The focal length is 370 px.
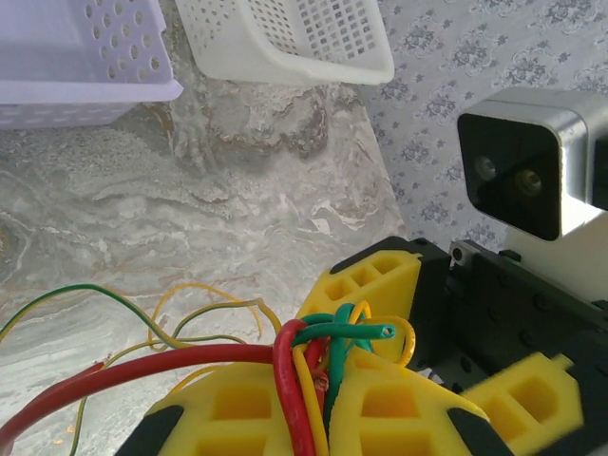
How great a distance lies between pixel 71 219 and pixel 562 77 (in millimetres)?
622

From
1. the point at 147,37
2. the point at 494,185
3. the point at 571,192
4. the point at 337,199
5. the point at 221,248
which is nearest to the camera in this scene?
the point at 571,192

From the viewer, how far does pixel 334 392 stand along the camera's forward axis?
6.9cm

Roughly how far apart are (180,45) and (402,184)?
47.1cm

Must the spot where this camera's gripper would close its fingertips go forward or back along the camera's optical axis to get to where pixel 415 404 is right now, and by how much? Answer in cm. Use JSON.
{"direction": "back", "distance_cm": 2.7}

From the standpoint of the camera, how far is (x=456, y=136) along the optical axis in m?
0.622

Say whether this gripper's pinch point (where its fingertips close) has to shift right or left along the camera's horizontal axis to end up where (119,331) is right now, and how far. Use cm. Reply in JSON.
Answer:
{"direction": "left", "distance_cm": 13.1}

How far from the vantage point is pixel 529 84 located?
544 mm

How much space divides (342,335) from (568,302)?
0.293 feet

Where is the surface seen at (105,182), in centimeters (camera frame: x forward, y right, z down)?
(26.6, -14.5, -3.3)

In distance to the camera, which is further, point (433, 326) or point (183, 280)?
point (183, 280)

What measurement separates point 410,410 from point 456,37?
64.5cm

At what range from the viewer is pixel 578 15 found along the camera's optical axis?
49.3 centimetres

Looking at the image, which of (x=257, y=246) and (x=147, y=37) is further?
(x=257, y=246)

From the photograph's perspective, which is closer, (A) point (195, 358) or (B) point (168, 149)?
(A) point (195, 358)

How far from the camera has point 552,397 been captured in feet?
0.309

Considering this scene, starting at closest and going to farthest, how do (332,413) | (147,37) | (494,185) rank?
(332,413), (494,185), (147,37)

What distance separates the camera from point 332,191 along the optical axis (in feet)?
1.615

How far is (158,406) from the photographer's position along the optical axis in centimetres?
6.5

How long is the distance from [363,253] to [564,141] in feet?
0.285

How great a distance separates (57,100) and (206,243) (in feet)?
0.554

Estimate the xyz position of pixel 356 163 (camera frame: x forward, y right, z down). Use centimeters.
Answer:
(55.8, 7.2, -9.7)

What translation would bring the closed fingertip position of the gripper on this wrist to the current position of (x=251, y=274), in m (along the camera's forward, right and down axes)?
(0.262, -0.056, 0.008)

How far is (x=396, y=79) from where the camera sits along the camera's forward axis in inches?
25.45

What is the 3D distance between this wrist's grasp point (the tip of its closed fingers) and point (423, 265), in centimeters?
7.5

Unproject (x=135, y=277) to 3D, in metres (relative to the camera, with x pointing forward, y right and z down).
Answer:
(0.269, -0.125, 0.036)

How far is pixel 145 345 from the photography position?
0.264 metres
